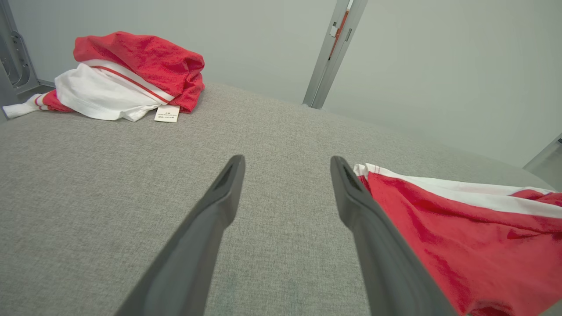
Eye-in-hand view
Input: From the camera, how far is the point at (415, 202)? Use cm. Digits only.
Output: 25.0
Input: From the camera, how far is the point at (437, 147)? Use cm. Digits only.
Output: 44.4
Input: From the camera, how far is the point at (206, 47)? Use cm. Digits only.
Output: 65.5
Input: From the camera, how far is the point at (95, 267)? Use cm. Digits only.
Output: 14.1
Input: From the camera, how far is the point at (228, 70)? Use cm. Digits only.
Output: 69.3
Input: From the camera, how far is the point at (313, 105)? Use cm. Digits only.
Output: 75.9
